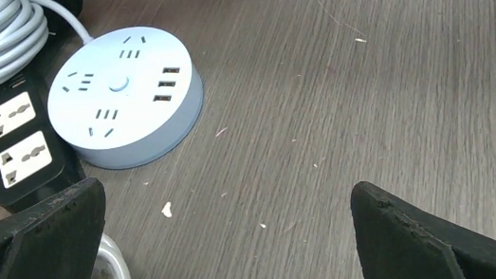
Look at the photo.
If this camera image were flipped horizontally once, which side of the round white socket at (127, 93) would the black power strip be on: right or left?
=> right
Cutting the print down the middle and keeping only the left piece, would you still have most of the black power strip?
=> yes
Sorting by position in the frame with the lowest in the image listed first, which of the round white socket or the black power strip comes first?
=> the black power strip
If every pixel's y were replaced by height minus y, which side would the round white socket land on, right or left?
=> left
